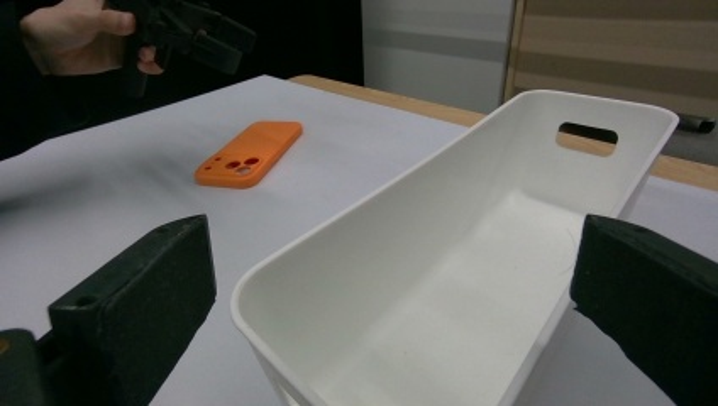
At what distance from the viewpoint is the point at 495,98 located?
148.7cm

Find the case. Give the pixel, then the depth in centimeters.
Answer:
(249,153), 42.0 centimeters

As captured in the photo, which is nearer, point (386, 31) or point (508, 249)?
point (508, 249)

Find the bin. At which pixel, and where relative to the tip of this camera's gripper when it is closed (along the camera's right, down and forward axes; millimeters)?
[474, 254], offset (77, 29, 157)

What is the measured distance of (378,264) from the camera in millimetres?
204

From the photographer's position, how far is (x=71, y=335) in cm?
5.5

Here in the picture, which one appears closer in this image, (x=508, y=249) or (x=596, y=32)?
(x=508, y=249)

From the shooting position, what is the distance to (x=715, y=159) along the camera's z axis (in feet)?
4.574

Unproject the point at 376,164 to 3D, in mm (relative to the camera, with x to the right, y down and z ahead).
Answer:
(21, -42, 400)

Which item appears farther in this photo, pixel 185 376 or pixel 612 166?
pixel 612 166

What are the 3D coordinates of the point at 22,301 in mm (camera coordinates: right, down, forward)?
(-246, 72, 269)

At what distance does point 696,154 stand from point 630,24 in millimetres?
700

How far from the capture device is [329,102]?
1.890 feet

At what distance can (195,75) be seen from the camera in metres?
1.119

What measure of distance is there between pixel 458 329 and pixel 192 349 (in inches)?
6.39

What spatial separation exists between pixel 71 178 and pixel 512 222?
0.478 meters

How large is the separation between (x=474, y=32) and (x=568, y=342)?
144.6 centimetres

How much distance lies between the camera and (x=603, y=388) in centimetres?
18.7

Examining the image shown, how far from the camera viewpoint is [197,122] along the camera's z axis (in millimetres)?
549
